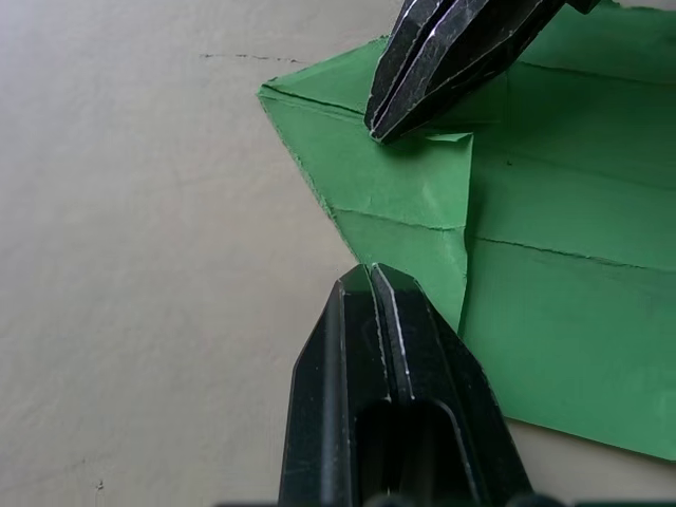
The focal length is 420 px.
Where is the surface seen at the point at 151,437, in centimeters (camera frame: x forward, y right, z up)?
(9.1, -4.2, -4.1)

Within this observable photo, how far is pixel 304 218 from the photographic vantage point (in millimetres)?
112

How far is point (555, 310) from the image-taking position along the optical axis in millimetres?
103

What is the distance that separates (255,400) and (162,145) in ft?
0.249

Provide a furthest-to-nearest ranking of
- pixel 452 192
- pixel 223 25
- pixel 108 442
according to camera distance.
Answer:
pixel 223 25 → pixel 452 192 → pixel 108 442

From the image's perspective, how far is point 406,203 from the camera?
113 millimetres

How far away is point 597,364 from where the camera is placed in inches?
3.85

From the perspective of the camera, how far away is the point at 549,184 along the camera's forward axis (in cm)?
11.6

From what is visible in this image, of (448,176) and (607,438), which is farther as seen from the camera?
(448,176)

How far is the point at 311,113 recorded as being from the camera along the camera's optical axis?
0.410 ft

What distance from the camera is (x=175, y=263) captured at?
10.6cm

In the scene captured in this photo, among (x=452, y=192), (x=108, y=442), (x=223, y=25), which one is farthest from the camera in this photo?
(x=223, y=25)

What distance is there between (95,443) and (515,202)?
0.390ft

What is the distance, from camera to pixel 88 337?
9.8 cm

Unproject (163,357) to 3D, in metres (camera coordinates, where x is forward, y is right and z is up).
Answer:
(0.098, -0.042, -0.025)

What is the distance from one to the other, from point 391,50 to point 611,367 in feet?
0.317

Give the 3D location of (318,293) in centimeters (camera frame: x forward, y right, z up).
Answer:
(10.5, -0.5, -1.0)

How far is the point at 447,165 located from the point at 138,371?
95mm

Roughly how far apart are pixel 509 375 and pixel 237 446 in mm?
64

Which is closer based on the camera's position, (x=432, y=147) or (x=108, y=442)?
(x=108, y=442)

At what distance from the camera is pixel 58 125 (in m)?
0.119

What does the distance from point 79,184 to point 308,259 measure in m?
0.067

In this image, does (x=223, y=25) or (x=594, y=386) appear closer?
(x=594, y=386)
